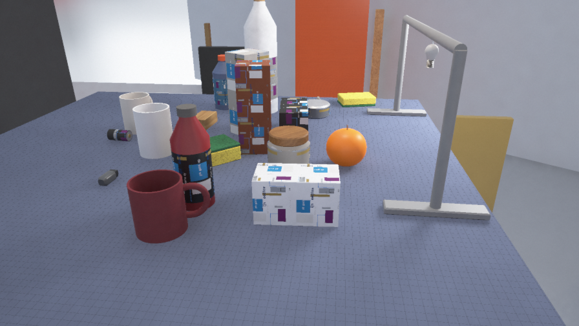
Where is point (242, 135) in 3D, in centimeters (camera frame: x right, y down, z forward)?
(-10.0, -5.8, 84.9)

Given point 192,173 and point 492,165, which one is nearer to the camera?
point 192,173

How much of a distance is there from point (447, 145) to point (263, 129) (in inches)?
15.27

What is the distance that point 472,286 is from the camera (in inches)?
19.19

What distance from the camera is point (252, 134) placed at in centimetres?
84.9

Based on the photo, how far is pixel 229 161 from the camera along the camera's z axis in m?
0.827

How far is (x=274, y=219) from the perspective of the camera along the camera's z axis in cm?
60.8

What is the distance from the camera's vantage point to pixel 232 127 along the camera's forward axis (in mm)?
985

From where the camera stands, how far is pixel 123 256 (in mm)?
544

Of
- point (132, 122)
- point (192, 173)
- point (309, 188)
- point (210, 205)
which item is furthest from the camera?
point (132, 122)

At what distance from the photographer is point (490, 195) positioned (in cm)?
209.9

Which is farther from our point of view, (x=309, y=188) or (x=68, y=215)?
(x=68, y=215)

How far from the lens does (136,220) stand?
56.7 centimetres

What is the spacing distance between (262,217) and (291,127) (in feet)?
0.574

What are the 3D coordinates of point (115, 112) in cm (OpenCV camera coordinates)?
(-50.1, -14.4, 115.7)

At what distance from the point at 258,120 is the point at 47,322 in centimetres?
51.7

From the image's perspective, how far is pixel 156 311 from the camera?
1.484 ft

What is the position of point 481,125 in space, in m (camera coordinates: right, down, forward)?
(0.933, -0.184, 1.956)

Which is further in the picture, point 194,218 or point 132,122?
point 132,122

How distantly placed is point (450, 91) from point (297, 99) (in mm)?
496

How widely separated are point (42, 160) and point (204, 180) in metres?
0.439

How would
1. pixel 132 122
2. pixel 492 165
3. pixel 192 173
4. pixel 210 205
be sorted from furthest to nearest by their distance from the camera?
pixel 492 165 > pixel 132 122 > pixel 210 205 > pixel 192 173

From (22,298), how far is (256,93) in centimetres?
51.7
